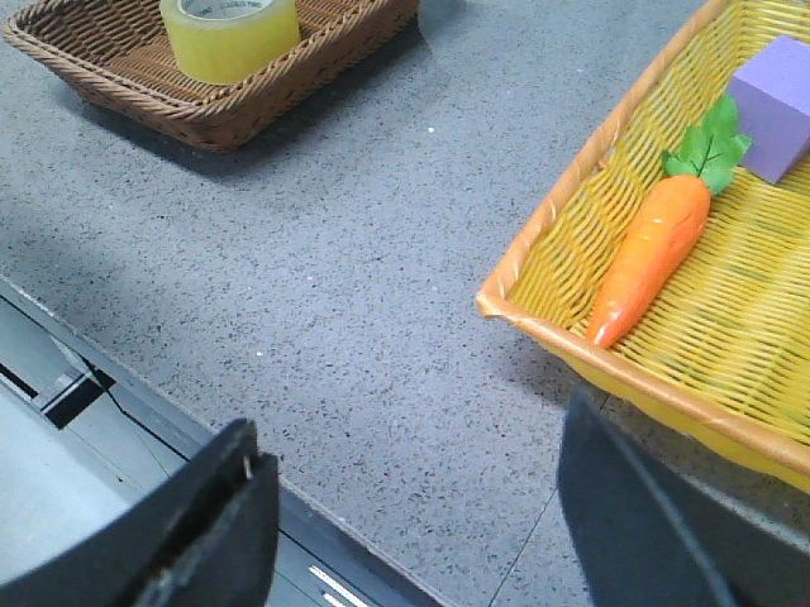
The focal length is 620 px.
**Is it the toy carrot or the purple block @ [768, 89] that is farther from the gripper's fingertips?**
purple block

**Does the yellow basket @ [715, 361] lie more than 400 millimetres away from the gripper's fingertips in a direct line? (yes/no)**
no

